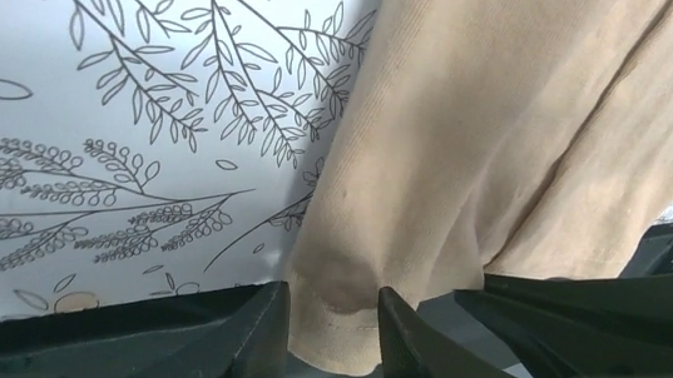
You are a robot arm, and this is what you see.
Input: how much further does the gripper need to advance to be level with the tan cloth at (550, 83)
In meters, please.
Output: 0.047 meters
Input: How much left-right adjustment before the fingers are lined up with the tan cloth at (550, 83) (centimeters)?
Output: right by 6.6 centimeters
